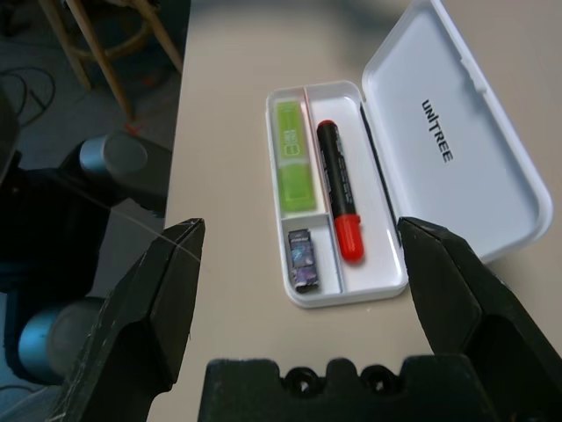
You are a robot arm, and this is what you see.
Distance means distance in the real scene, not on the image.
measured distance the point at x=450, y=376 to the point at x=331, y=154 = 23.1cm
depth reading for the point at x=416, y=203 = 24.1cm
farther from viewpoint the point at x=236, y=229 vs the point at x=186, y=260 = the point at x=236, y=229
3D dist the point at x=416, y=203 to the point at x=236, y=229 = 13.3cm
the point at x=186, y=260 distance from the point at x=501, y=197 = 16.5cm
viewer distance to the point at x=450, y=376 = 5.8cm
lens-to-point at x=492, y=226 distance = 18.3cm
